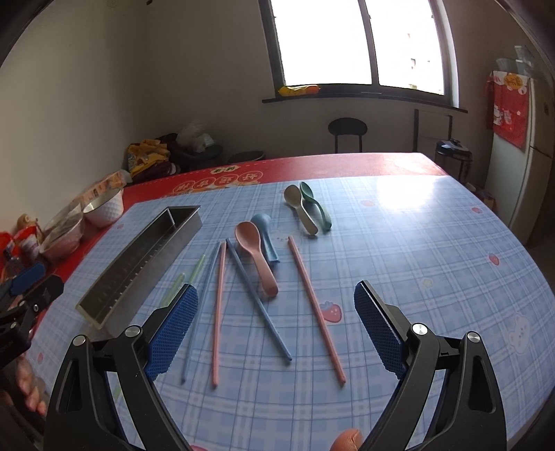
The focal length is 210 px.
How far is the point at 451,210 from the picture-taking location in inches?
12.79

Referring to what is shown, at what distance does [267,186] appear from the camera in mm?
518

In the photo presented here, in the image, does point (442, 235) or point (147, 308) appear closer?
point (147, 308)

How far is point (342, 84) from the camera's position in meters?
1.15

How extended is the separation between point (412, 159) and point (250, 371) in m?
0.72

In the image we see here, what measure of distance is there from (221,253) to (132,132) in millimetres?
1201

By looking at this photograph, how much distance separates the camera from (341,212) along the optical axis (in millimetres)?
376

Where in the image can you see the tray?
(139,264)

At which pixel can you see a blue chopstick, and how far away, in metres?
[259, 302], 0.239 metres

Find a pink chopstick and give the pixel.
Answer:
(219, 312)

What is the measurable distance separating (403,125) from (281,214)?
4.408 feet

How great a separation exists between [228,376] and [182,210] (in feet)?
1.08

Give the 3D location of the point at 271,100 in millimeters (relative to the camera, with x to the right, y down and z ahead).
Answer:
(-13, -808, 1159)

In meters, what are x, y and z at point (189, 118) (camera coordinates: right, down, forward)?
(-0.578, -0.771, 1.246)

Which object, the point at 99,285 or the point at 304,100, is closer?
the point at 99,285

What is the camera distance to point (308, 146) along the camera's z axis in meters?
1.32

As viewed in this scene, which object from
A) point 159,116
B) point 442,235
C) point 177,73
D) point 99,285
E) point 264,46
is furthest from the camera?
point 159,116

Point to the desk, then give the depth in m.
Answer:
(434, 250), 0.256 m

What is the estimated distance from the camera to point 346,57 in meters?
1.04

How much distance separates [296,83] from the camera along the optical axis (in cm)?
120.3

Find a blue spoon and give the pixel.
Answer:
(265, 232)

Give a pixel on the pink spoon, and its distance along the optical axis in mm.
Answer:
[255, 253], 292 mm

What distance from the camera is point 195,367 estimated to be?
0.18 meters
